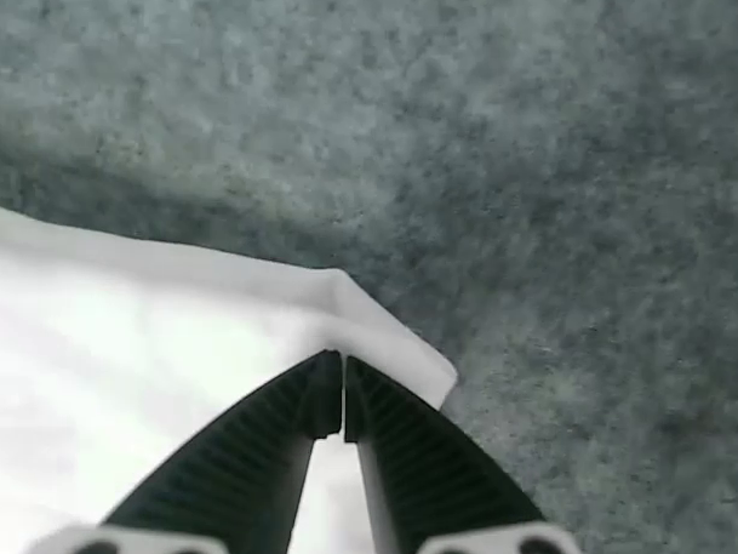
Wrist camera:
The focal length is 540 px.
**Question:** how far away is the spot at (416,466) from the camera in this shot
Give it in centimeters.
**Answer:** Approximately 9.4 centimeters

**Question:** Depth of the spot at (112,544) from the viewer? Give it in centimeters.
**Answer:** Approximately 7.2 centimeters

**Question:** Of the two, the spot at (138,149) and the spot at (376,426), which is closest to the camera?
**Answer:** The spot at (376,426)

**Question:** Report the depth value at the spot at (83,246). Give it in centimeters.
**Answer:** Approximately 14.1 centimeters

**Question:** Which is nearer in depth, the spot at (129,457) or the spot at (507,227)?
**Answer:** The spot at (507,227)

**Question:** Based on this photo, what's the distance between the spot at (129,457) and the spot at (83,246)? Give it in centimeters.
**Answer:** Approximately 6.2 centimeters

**Question:** Can you measure the spot at (507,227) to the spot at (112,544)? Give it in centimeters.
**Answer:** Approximately 10.5 centimeters

